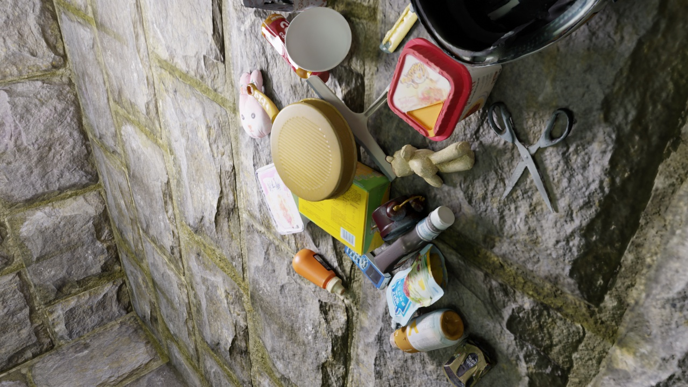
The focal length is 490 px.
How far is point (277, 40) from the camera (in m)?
0.941
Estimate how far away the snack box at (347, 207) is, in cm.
101.0
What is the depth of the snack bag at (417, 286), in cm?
94.1
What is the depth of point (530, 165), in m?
0.682
